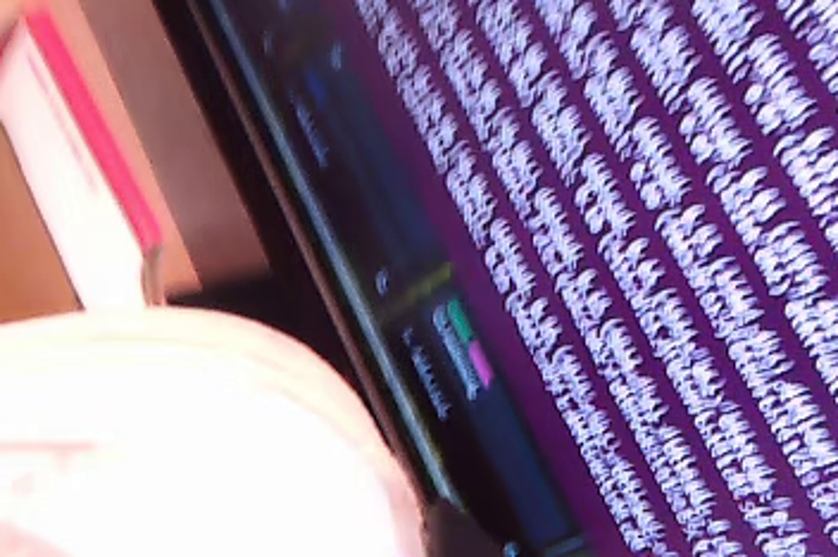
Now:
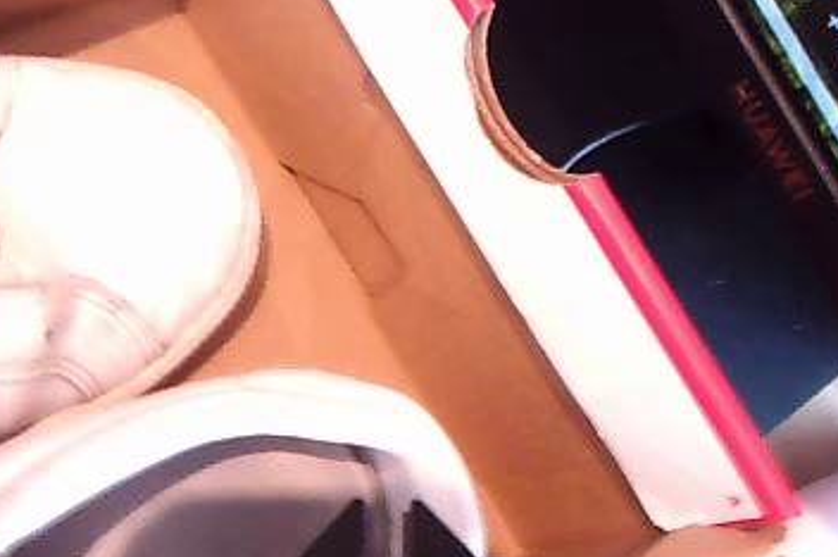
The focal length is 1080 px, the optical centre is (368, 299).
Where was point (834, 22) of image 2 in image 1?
[405, 336]
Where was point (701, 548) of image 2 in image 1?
out of view
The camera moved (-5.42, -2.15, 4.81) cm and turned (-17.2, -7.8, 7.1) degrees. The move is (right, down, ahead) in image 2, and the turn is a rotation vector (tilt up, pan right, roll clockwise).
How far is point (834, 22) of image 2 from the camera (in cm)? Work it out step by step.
Same point in image 1: (405, 336)
Lens distortion: small
With the camera's turn undone = (405, 336) rotated by (17.2, 7.8, -7.1) degrees = (542, -12)
Parallax in x = 542 - 834 = -292 px
Pixels from centre = 542 - 368 = 174 px
Depth = (focal length · move right - pixels from centre · move ahead) / parallax = (1080 · (-5.42) - 174 · 4.81) / (-292) = (-5853.6 - 836.94) / (-292) = -6690.54 / (-292) = 22.9 cm
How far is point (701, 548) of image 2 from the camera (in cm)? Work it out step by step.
Same point in image 1: out of view, so can't triangulate
Depth by eye ≈ 23.0 cm
